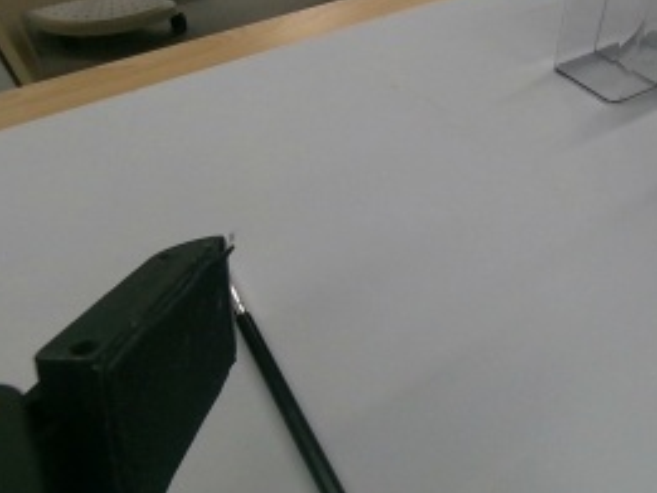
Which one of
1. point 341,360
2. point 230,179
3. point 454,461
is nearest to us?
point 454,461

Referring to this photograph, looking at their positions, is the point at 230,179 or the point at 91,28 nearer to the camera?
the point at 230,179

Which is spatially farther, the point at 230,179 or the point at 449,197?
the point at 230,179

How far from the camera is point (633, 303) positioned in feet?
0.742

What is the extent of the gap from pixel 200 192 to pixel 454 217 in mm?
139

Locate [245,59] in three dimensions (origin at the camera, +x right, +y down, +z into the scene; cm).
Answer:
(-6.0, -13.8, 40.9)

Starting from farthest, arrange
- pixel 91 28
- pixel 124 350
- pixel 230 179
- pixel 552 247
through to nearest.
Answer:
pixel 91 28 → pixel 230 179 → pixel 552 247 → pixel 124 350

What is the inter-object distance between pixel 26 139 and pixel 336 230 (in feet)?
0.705

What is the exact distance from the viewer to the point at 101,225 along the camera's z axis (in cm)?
30.0

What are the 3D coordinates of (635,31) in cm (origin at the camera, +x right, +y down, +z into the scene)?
(18.0, -12.7, 29.5)

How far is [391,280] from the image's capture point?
25.2cm

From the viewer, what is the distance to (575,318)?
0.738ft

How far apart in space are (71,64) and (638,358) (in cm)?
183.6

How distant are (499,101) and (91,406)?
329 millimetres

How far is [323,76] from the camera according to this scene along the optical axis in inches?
15.03

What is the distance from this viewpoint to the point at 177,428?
3.12 inches

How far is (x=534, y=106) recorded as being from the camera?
0.334 meters

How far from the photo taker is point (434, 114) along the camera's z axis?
1.111 feet

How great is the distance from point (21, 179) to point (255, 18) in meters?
1.661

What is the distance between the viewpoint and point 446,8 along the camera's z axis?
0.441 meters

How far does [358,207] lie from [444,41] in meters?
0.192

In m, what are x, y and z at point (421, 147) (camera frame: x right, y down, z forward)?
(0.055, -0.059, 0.317)

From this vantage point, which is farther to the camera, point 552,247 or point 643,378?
point 552,247
